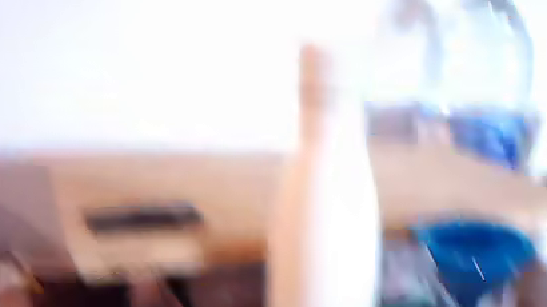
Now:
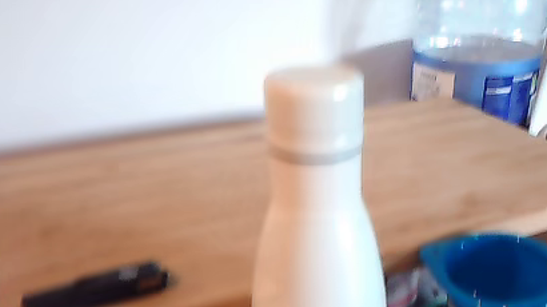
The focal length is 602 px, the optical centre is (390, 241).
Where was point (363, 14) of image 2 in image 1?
[376, 74]
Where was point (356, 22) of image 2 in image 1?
[370, 80]
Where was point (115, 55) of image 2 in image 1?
[163, 83]
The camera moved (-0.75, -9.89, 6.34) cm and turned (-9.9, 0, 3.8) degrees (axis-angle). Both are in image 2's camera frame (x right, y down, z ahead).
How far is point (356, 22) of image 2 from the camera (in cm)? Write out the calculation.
Same point in image 1: (370, 80)
Lens distortion: small
Corrected for the turn = (370, 80) rotated by (9.9, 0, -3.8) degrees = (354, -36)
Parallax in y = -36 - 22 = -58 px
Pixels from centre = -36 - 241 = -277 px
Depth = (focal length * move down - pixels from centre * move ahead) / parallax = (602 * (-9.89) - (-277) * 6.34) / (-58) = (-5953.78 - (-1756.18)) / (-58) = -4197.6 / (-58) = 72.4 cm
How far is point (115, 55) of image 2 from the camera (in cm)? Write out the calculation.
Same point in image 1: (163, 83)
Lens distortion: small
Corrected for the turn = (163, 83) rotated by (9.9, 0, -3.8) degrees = (135, -18)
Parallax in y = -18 - 55 = -73 px
Pixels from centre = -18 - 241 = -259 px
Depth = (focal length * move down - pixels from centre * move ahead) / parallax = (602 * (-9.89) - (-259) * 6.34) / (-73) = (-5953.78 - (-1642.06)) / (-73) = -4311.72 / (-73) = 59.1 cm
